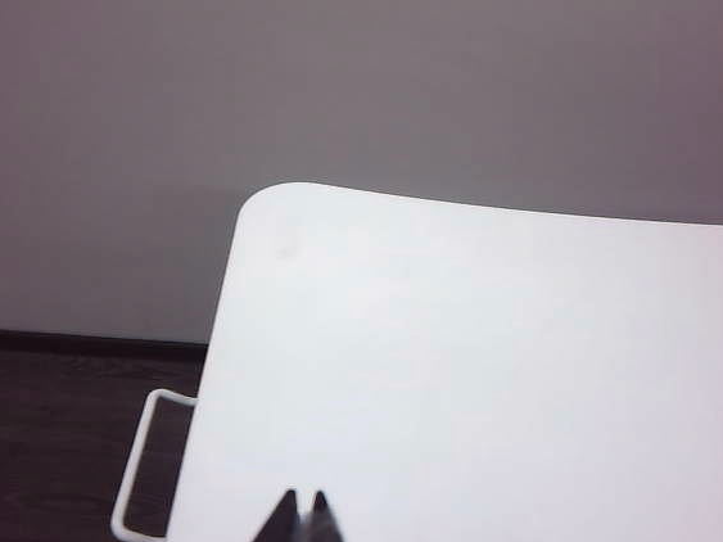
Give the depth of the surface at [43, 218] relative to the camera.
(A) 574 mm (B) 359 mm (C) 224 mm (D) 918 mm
(D)
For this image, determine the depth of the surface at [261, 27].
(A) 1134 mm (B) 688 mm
(B)
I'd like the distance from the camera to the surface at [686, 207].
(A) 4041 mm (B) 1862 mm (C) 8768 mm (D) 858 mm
(D)
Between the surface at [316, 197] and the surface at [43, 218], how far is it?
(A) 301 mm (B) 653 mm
(B)
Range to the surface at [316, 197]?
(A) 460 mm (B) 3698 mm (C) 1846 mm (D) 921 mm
(A)
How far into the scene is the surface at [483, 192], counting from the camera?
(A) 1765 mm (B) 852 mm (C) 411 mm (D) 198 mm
(B)
